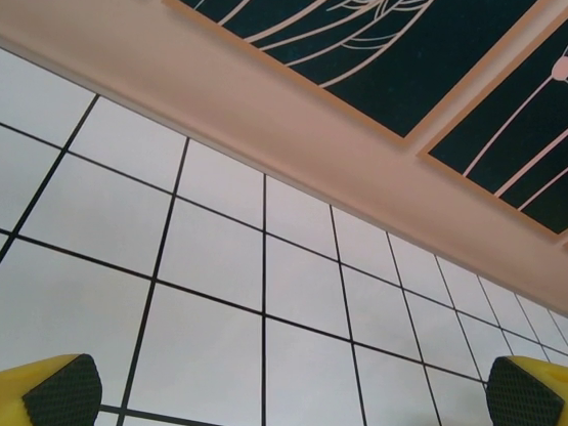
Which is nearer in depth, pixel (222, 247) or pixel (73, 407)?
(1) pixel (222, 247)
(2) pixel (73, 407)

2

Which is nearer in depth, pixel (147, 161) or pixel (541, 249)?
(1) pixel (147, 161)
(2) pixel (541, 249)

1

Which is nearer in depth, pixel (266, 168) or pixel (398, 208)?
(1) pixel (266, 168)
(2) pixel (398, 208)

1

